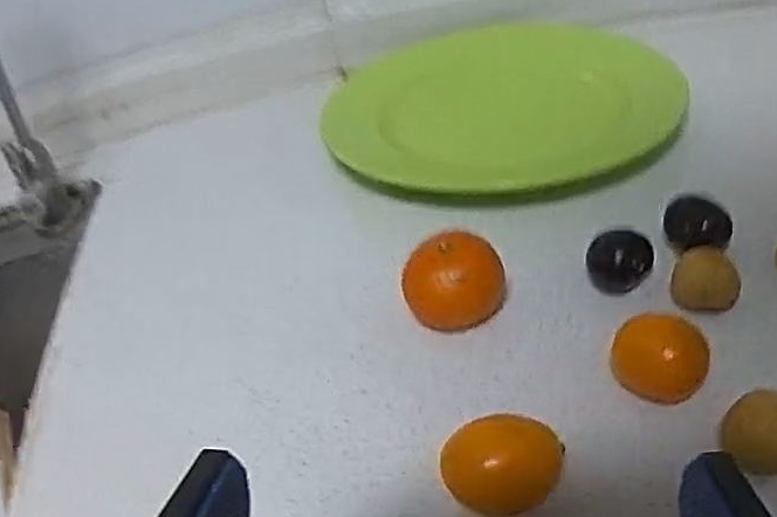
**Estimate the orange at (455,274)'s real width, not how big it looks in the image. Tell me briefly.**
Approximately 4.0cm.

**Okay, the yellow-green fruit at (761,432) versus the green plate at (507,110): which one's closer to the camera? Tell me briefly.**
The yellow-green fruit.

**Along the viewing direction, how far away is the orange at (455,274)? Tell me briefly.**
About 27.4cm.

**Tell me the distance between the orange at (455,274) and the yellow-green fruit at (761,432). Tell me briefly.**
The distance is about 12.7cm.

